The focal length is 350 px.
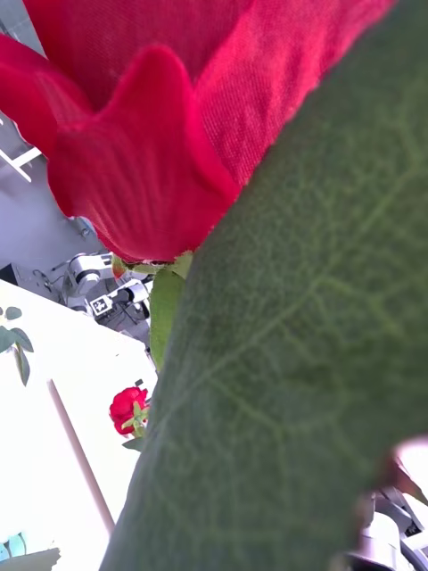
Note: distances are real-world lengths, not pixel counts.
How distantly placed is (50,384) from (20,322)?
126mm

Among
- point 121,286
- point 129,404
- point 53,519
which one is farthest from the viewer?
point 121,286

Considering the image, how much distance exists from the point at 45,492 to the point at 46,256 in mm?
3162

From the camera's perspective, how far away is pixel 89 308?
2.12 metres

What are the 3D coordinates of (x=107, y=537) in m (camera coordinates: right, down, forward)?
(-0.151, 0.365, 0.500)

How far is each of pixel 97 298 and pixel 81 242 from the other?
3.13 m

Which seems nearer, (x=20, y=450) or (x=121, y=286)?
(x=20, y=450)

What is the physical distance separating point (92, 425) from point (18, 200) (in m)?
3.40

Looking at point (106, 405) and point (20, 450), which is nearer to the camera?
point (20, 450)

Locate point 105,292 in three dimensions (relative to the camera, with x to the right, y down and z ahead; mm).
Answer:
(-642, 39, 2110)

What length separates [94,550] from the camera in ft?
1.51

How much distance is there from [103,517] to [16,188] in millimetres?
3776

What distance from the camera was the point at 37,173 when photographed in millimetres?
4627

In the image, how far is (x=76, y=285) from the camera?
1972 mm

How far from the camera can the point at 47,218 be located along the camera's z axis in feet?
12.87

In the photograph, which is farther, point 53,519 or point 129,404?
point 129,404

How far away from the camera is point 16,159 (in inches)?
152.41

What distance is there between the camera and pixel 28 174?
4.22 metres

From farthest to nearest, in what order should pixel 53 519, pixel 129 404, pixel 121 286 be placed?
pixel 121 286, pixel 129 404, pixel 53 519

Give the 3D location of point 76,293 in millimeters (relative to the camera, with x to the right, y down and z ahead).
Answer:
(-790, 43, 2031)

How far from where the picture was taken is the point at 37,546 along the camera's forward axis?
15.13 inches

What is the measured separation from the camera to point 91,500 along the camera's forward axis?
1.686 feet

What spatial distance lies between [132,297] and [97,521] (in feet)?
5.11
